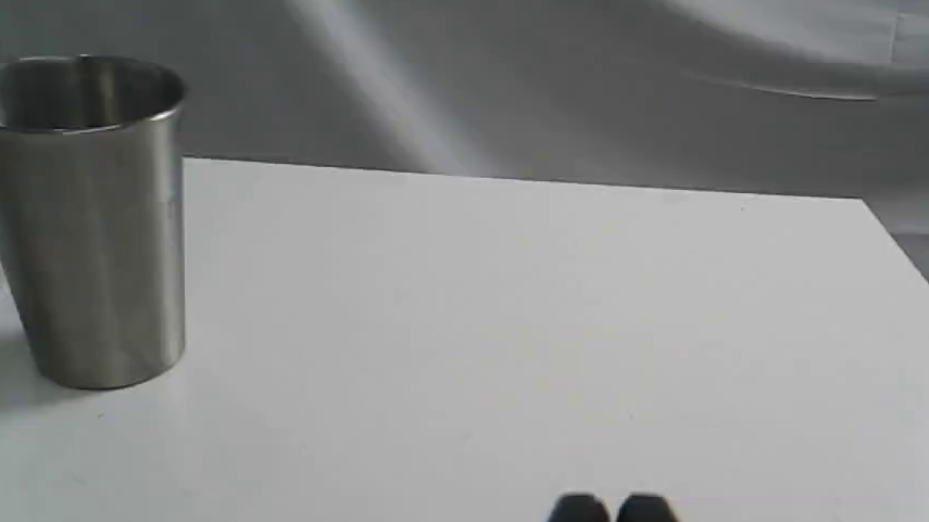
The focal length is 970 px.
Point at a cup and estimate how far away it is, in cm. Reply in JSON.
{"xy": [75, 215], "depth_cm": 37.4}
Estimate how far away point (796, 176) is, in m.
1.058
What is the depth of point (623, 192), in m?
0.696
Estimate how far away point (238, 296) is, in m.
0.498
